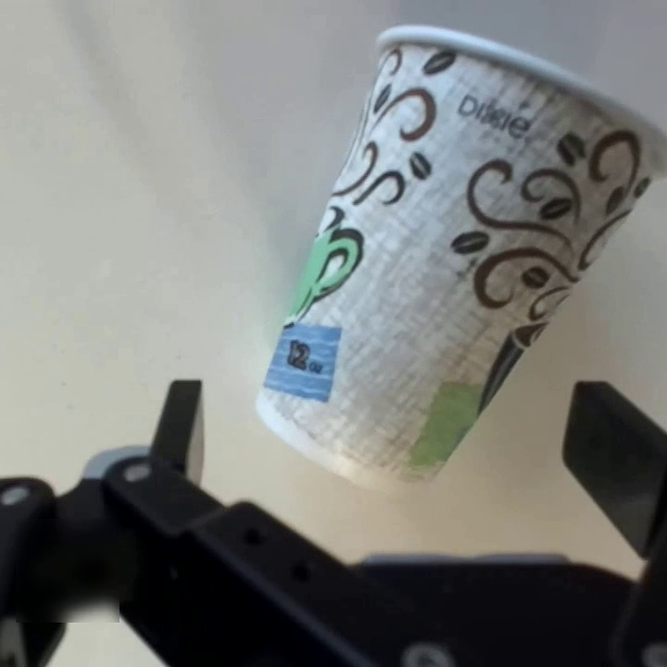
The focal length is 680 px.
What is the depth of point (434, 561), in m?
0.098
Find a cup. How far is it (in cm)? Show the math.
Position in the image: (500, 165)
Opposite edges: (397, 484), (540, 59)
Size in the image = √((540 - 397)² + (484 - 59)²) = 448 px
Physical size ≈ 11.6 cm
Distance from the camera = focal length × physical size / size in the image = 680 × 11.6 / 448 = 17.6 cm
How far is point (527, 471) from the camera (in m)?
0.261
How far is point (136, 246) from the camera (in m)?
0.234
